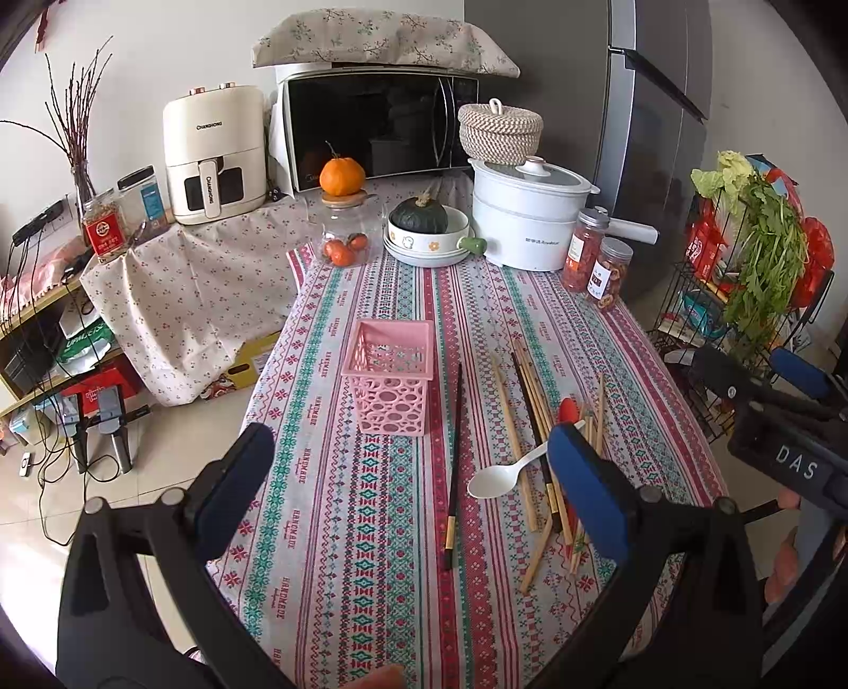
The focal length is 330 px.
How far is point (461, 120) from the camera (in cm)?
50.5
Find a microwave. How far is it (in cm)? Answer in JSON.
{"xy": [392, 120], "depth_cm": 58.0}
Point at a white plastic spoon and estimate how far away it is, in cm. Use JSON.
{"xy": [493, 482], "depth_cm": 28.3}
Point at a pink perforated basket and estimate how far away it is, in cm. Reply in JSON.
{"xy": [390, 396], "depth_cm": 28.8}
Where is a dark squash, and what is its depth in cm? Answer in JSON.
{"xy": [422, 213], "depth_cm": 53.0}
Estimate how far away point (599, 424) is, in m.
0.319
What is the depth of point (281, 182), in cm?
63.0
